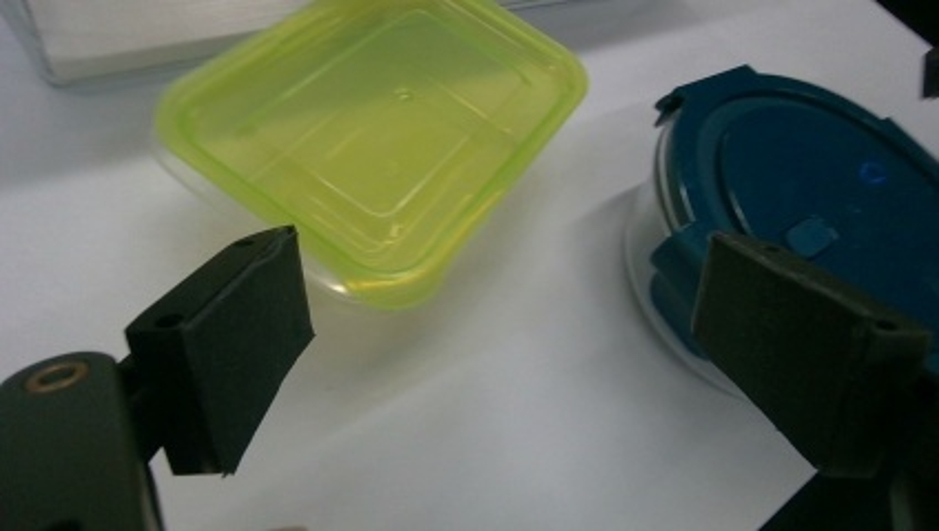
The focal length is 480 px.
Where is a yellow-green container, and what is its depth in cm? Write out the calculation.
Position in the image: (379, 133)
Endpoints: (270, 29), (494, 203)
Span in pixels = √((494 - 270)² + (203 - 29)²) = 284 px
Actual span ≈ 10.7 cm
Distance = focal length · actual span / span in pixels = 480 · 10.7 / 284 = 18.1 cm
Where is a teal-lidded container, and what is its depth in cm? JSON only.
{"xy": [822, 180], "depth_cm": 18.3}
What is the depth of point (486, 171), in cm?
17.2
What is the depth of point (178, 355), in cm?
6.6
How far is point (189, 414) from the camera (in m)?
0.069
